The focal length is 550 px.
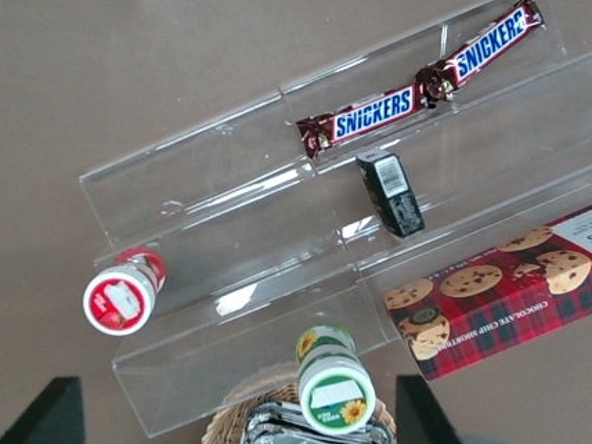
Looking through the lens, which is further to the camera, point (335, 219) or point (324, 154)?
point (335, 219)

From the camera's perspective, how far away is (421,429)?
11.8 centimetres

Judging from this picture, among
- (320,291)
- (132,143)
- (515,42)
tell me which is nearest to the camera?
(320,291)

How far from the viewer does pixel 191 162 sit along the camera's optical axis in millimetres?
569

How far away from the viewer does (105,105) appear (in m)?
0.556

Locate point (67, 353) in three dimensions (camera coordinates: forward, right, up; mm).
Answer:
(611, -253, -145)

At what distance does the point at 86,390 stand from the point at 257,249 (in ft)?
0.818

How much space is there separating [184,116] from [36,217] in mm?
191

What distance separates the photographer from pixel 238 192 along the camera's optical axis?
577 mm

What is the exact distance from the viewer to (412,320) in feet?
1.353

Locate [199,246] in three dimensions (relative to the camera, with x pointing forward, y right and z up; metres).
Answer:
(0.589, -0.103, -0.027)

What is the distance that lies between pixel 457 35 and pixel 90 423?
0.584 meters

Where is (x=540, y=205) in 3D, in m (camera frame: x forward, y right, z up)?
(0.554, 0.242, 0.017)

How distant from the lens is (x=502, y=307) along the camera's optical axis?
0.390 metres

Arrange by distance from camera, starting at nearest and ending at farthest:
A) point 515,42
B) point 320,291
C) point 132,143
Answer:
point 320,291, point 515,42, point 132,143

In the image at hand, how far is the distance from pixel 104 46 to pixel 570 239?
0.461 metres

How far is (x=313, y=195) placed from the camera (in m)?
0.590

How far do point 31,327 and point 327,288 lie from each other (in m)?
0.350

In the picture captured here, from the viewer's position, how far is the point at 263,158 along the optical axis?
0.574 meters

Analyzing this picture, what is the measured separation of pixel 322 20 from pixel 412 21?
3.64 inches

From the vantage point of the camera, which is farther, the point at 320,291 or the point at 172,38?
the point at 172,38

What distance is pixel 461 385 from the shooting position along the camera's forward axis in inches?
25.31

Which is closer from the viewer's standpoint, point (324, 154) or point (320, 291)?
point (320, 291)
